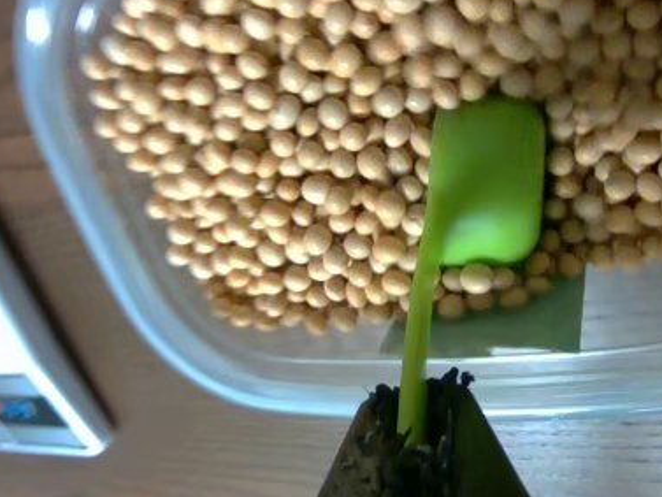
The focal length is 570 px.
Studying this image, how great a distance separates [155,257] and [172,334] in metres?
0.021

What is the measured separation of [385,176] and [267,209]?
0.031 metres

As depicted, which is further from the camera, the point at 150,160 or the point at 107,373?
the point at 107,373

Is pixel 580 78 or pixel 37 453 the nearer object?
pixel 580 78

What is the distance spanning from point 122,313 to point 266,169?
174 millimetres

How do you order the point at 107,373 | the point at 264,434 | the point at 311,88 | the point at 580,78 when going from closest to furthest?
the point at 580,78 → the point at 311,88 → the point at 264,434 → the point at 107,373

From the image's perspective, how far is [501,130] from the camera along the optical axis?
0.365ft

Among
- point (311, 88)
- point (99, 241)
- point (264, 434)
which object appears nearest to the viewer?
point (311, 88)

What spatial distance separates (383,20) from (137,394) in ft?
0.823

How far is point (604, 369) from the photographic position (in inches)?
4.21

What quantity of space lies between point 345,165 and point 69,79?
0.216 ft

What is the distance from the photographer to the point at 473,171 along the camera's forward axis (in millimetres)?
113

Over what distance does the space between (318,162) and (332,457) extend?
17.4 cm

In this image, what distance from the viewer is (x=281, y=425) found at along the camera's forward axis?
0.269 metres

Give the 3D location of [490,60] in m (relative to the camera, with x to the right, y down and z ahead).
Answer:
(0.032, -0.037, 0.109)

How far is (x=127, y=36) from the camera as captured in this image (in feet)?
0.432

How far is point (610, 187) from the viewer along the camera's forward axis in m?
0.113

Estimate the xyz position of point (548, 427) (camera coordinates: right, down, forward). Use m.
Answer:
(0.081, 0.066, 0.204)

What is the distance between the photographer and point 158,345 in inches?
6.13

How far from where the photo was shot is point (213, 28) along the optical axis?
12.4 cm

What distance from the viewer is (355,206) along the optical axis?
0.138 metres

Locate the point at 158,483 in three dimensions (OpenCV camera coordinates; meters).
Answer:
(-0.096, 0.133, 0.338)

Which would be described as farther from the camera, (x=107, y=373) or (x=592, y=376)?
(x=107, y=373)
